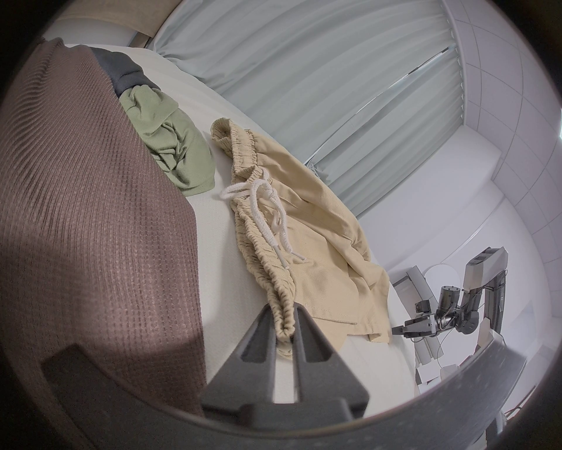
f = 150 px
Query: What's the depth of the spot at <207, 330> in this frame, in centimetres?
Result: 6.9 centimetres
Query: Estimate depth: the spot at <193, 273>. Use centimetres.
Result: 7.5 centimetres
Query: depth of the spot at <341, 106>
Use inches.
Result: 36.9 inches
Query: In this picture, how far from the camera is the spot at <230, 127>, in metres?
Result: 0.174 metres
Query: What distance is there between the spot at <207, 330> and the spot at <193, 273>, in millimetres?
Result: 34 millimetres
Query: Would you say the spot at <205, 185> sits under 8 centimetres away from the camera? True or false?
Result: false
